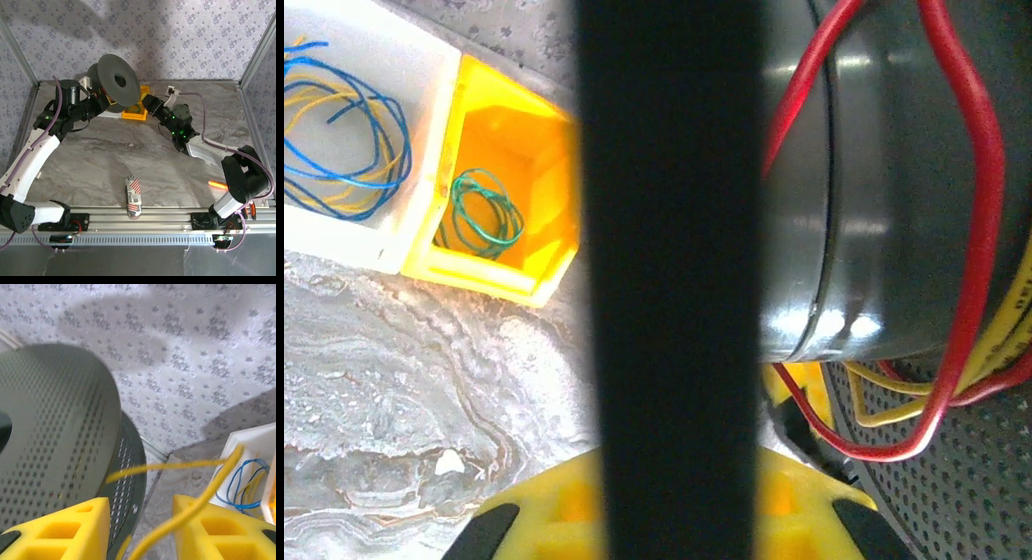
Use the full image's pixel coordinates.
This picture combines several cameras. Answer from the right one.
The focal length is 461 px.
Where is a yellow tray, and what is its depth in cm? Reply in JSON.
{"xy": [535, 153], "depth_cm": 46.7}
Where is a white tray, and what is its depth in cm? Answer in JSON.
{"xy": [430, 95], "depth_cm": 35.4}
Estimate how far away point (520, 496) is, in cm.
6.6
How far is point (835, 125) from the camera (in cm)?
7.2
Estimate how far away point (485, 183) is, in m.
0.411
